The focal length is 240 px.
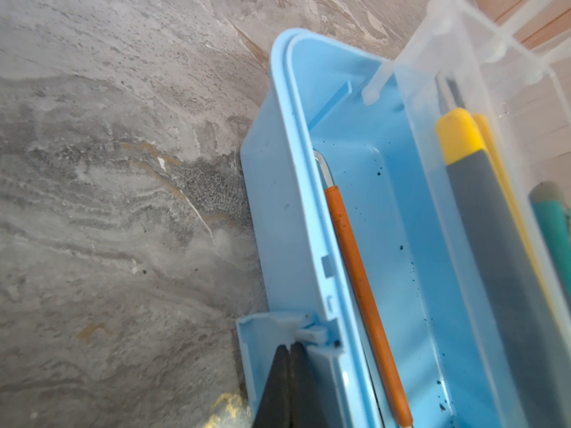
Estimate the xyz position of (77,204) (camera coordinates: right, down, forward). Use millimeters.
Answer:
(-96, -4, 113)

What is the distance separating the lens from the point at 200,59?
16.3cm

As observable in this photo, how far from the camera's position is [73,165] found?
116mm

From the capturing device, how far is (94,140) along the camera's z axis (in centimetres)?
12.3

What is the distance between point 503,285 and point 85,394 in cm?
16.3

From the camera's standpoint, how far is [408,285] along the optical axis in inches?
7.82

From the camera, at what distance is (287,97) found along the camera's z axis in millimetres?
96

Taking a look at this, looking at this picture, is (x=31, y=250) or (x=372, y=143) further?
(x=372, y=143)

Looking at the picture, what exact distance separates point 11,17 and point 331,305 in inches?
7.57

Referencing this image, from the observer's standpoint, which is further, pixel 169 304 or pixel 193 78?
pixel 193 78

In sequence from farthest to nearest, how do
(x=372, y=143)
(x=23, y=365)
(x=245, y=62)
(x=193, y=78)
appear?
(x=372, y=143), (x=245, y=62), (x=193, y=78), (x=23, y=365)

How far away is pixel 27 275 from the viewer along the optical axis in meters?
0.100

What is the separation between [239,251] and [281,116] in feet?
0.260

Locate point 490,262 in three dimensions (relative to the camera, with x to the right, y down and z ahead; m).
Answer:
(0.071, 0.016, 0.082)

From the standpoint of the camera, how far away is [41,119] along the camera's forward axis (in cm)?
11.5

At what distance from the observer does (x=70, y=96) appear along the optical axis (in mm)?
123

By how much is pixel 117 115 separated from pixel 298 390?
0.148 meters

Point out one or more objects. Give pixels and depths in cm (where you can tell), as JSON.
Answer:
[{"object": "hex key", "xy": [361, 296]}, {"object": "utility knife", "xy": [502, 259], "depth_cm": 7.9}]
